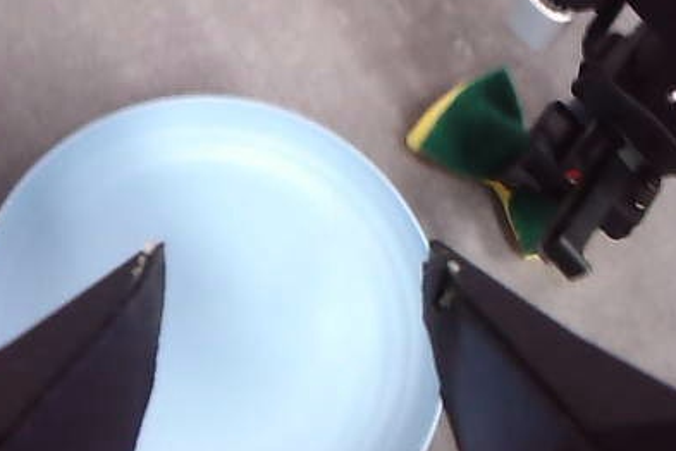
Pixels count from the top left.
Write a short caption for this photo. Robot grippers at work with a plate and a sponge.
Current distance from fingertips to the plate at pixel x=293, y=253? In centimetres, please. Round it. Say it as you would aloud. twenty-four centimetres
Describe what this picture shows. A light blue plate lies on a greyish surface between two dark gripper fingers, while another black gripper at the right holds a green and yellow sponge.
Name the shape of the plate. The plate is round.
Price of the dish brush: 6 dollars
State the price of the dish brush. The dish brush costs 6 dollars.
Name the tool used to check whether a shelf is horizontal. A spirit level is used to check that.
